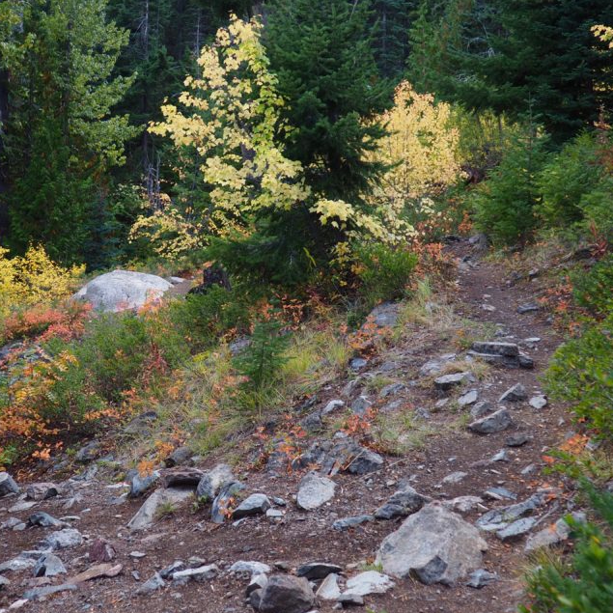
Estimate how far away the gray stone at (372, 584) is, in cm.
351.0
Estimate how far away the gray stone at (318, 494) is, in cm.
480.1
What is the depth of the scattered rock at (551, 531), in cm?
337.3
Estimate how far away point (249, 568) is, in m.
3.992
